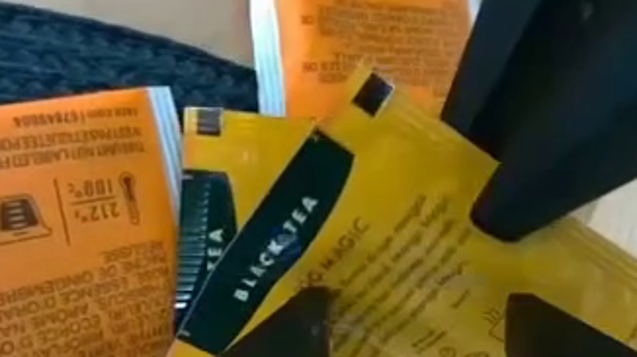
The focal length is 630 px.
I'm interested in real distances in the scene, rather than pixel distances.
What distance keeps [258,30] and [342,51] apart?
18mm

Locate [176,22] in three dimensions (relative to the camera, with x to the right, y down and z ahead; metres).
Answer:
(-0.026, -0.029, 0.120)

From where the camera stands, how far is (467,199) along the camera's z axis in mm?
101

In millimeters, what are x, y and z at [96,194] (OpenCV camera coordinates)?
(-35, 3, 103)

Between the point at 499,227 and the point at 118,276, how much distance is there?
0.059m

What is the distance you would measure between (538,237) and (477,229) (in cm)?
1.0

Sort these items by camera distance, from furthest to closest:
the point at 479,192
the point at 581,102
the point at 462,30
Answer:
the point at 462,30, the point at 479,192, the point at 581,102

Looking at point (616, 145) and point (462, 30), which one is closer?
point (616, 145)

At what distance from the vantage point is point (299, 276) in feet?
0.349

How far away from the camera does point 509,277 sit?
106 millimetres

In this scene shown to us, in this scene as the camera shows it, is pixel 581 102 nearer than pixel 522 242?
Yes

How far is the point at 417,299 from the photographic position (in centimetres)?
10.8

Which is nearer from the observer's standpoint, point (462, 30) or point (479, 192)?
point (479, 192)

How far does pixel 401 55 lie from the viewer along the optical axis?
138mm

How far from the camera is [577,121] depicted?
80 millimetres

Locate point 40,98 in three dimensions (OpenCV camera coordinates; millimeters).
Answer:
(-44, -12, 104)

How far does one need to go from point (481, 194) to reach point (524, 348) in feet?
0.080

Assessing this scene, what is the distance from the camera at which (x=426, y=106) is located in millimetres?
138

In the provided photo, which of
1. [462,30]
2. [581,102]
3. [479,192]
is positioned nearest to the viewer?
[581,102]

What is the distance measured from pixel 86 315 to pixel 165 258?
1.5 centimetres

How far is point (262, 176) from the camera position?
0.110m

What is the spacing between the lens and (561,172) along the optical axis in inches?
3.29
